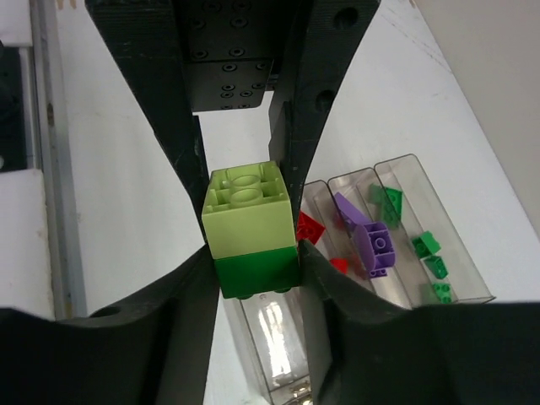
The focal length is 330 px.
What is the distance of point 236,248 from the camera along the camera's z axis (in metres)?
0.13

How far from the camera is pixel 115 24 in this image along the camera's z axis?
91mm

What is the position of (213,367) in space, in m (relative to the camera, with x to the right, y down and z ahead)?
(-0.069, 0.194, 0.396)

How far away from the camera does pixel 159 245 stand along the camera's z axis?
0.43 metres

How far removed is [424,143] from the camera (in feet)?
1.92

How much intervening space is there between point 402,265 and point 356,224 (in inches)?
3.94

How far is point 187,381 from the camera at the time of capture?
8.5 cm

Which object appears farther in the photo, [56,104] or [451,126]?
[451,126]

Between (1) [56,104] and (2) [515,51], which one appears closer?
(1) [56,104]

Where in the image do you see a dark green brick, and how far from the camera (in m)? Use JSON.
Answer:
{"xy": [255, 272], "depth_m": 0.131}

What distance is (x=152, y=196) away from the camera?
0.45 metres

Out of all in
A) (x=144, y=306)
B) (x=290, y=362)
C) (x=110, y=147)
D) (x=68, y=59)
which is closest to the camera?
(x=144, y=306)

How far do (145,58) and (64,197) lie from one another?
1.305ft

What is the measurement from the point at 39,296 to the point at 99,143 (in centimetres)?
21.0

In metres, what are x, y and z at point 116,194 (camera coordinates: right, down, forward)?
(-0.207, -0.014, 0.441)

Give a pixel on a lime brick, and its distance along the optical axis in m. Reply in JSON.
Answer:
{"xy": [246, 215], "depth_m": 0.121}

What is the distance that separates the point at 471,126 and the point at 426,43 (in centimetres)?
20.0

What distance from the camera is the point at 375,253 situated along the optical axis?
0.44 m

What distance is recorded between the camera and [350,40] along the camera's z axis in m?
0.11
